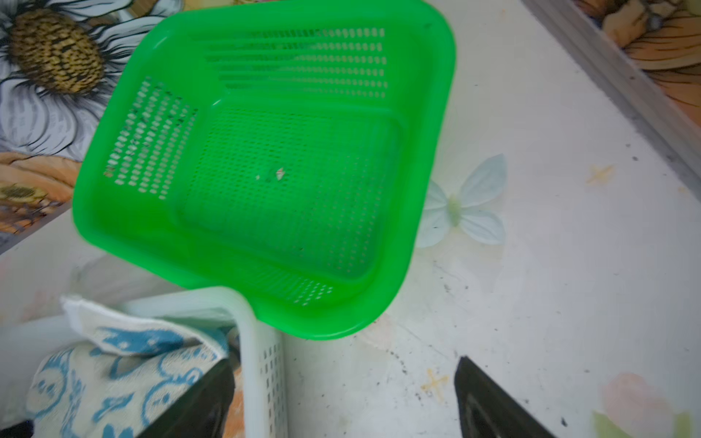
Question: Which way, right or left, should the cream towel located at (113, 382) be shifted to be centred horizontally in the image?
Answer: Right.

Question: Which way must the cream towel located at (113, 382) move to reach the white basket located at (252, 341), left or right?
Answer: Right.

Question: Which direction, right or left, gets the cream towel located at (113, 382) over to the green basket located at (265, 171)?
Answer: Right.

Question: Is the white basket located at (252, 341) positioned nearer to the camera than the green basket located at (265, 171), or farther away from it? Answer with closer or farther.
Answer: Closer.

Question: relative to the green basket located at (265, 171), is the white basket located at (252, 341) down or up in the photo
Answer: Down.

Question: From the cream towel located at (113, 382), which vertical direction in the image leads to the green basket located at (265, 171)? Say up or down.
Answer: Up.

